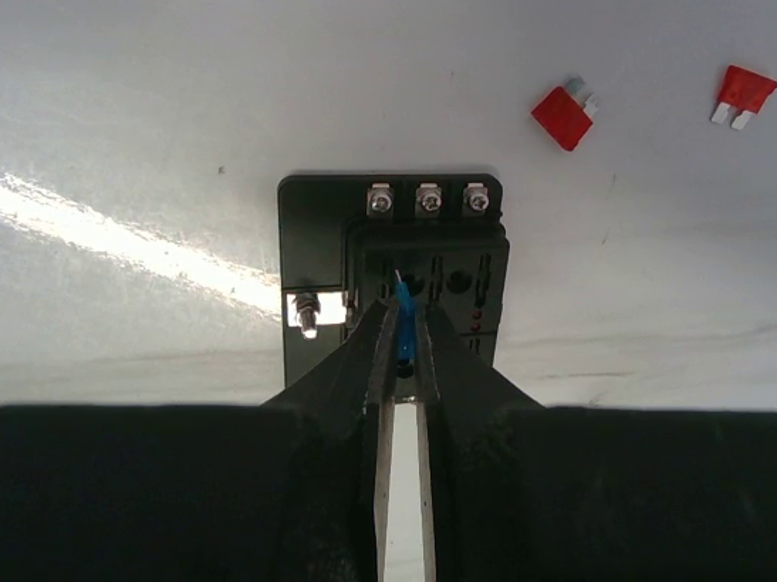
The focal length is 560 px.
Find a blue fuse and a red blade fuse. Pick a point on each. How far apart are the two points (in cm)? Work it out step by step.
Blue fuse: at (406, 304), depth ≈ 14.0 cm
Red blade fuse: at (745, 92), depth ≈ 19.0 cm
Difference in the image plane ≈ 13.3 cm
Depth difference = 19.0 - 14.0 = 5.0 cm
Straight-line distance = sqrt(difference in the image plane^2 + depth difference^2) = sqrt(13.3^2 + 5.0^2) = 14.2 cm
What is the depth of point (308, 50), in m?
0.156
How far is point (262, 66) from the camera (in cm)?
15.5
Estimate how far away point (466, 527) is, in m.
0.045
